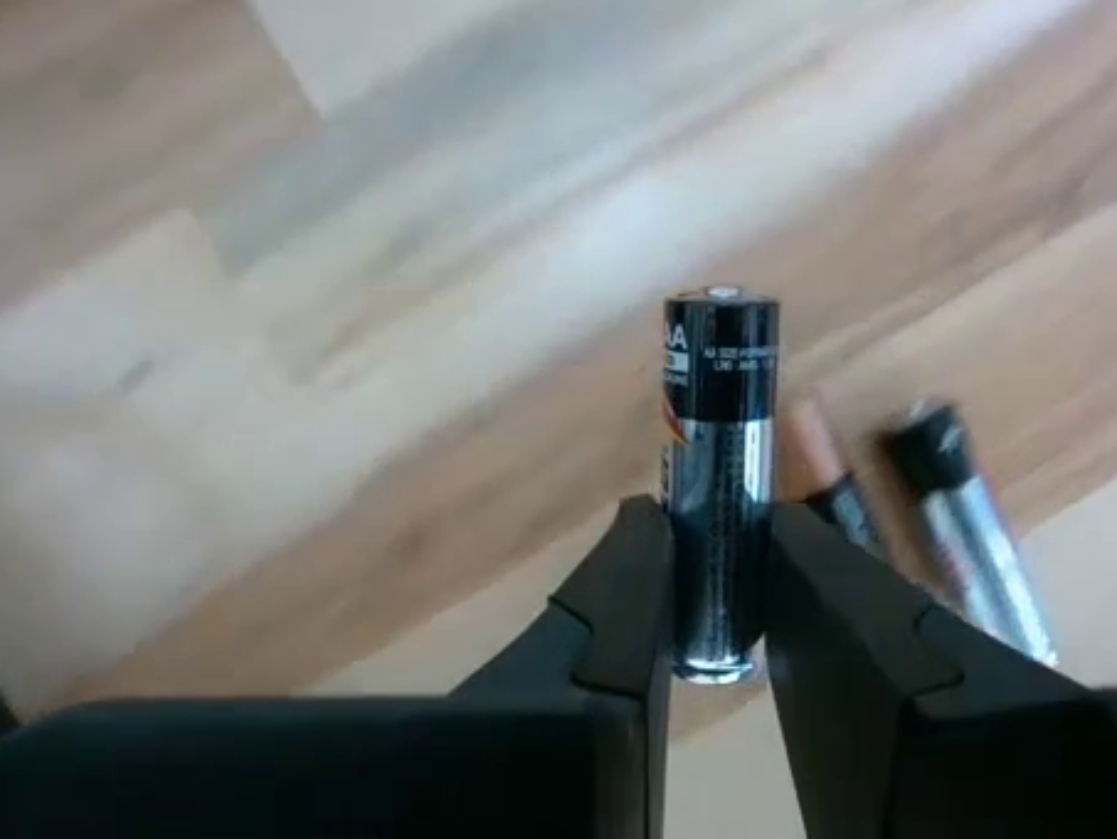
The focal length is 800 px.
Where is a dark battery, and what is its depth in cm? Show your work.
Position in the image: (718, 482)
Opposite edges: (713, 682), (723, 290)
Size in pixels = sqrt((723 - 713)^2 + (682 - 290)^2) = 392 px
Physical size ≈ 4.6 cm
Distance from the camera = focal length * physical size / size in pixels = 800 * 4.6 / 392 = 9.4 cm
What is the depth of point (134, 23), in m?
0.142
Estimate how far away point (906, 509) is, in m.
0.145
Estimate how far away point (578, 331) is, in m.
0.144
